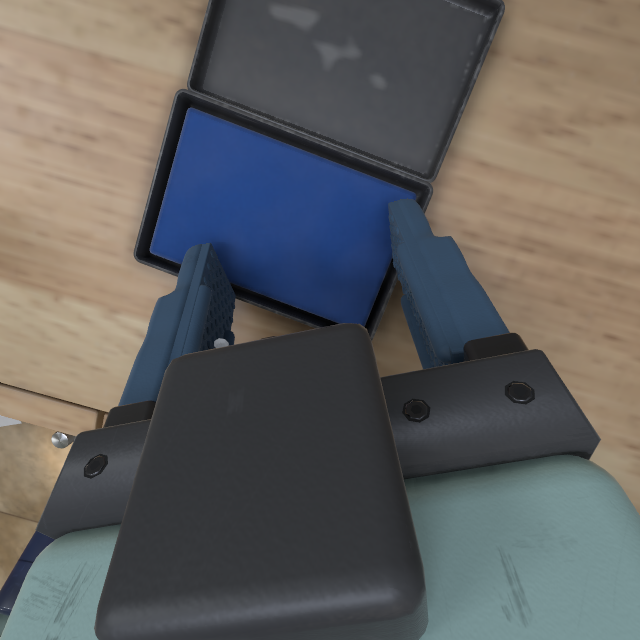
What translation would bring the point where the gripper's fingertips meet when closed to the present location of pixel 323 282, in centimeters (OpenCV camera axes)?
(0.7, 1.1, 1.1)

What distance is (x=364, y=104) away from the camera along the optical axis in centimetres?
16.3

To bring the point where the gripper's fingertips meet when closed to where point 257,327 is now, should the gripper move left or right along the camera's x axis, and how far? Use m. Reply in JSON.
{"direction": "left", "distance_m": 0.024}

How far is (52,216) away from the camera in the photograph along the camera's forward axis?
0.596ft

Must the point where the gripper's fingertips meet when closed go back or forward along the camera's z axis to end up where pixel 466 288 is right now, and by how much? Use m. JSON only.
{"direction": "back", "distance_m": 0.054}

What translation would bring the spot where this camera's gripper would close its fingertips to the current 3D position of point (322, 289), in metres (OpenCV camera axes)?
(0.007, 0.014, 0.012)

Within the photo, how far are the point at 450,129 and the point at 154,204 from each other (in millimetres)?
127

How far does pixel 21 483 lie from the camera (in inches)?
44.99

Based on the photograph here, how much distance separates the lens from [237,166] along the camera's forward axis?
0.524 feet

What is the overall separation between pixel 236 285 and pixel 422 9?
13.6 centimetres

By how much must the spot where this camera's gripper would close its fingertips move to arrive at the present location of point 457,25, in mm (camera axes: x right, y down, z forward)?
(61, -91, 0)

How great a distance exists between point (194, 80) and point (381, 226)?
0.098 m

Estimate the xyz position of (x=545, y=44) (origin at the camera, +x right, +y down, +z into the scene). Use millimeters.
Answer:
(91, -112, 158)

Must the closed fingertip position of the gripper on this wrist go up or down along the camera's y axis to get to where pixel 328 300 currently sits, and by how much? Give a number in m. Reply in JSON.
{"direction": "down", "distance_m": 0.019}

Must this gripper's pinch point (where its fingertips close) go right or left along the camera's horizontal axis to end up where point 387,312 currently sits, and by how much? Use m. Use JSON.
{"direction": "right", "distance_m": 0.037}

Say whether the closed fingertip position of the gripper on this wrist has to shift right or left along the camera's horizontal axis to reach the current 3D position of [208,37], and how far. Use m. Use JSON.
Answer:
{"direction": "left", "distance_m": 0.040}

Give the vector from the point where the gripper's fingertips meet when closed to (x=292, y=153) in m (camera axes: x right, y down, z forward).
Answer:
(-0.005, -0.040, 0.002)

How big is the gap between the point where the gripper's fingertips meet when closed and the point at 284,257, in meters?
0.014

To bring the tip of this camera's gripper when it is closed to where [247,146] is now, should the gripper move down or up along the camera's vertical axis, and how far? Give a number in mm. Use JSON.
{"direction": "up", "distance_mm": 43}

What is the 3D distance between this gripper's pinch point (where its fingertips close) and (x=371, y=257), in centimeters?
2.9
